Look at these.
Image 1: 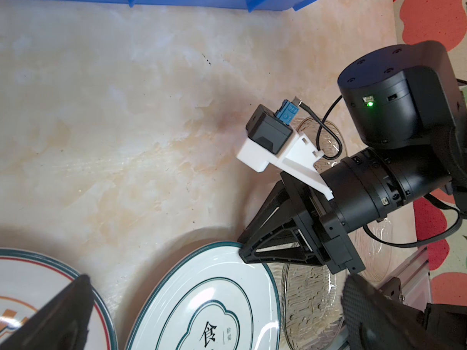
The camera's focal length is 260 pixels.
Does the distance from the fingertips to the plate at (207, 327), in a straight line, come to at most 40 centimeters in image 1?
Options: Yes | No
Yes
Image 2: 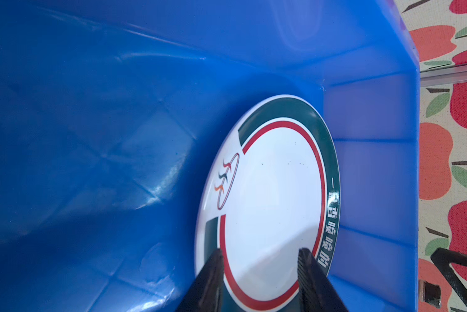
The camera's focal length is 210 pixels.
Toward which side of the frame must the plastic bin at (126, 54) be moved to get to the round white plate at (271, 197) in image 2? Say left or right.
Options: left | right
right
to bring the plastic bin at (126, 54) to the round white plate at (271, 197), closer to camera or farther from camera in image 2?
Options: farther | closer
farther
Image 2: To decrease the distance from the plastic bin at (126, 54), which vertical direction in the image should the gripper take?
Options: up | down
up
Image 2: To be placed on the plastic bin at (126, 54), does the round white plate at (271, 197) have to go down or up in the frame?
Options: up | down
up
